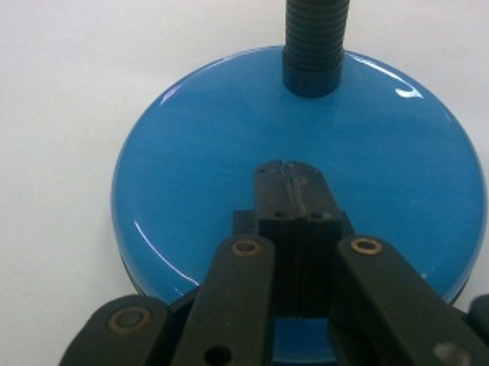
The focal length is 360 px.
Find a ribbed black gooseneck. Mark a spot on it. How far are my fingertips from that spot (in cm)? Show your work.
Where the fingertips would meet: pixel (286, 217), depth ≈ 11.2 cm
Ribbed black gooseneck: pixel (315, 17), depth ≈ 12.6 cm
Forward = object depth − fingertip depth = 12.6 − 11.2 = 1.4 cm
Right of the fingertips ≈ 1.1 cm
Down from the fingertips ≈ -7.0 cm
Distance = √(forward² + right² + down²) = √(1.4² + 1.1² + (-7.0)²) = 7.2 cm
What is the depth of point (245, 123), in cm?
14.2
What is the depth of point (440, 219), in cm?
11.7
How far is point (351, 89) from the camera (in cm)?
15.0
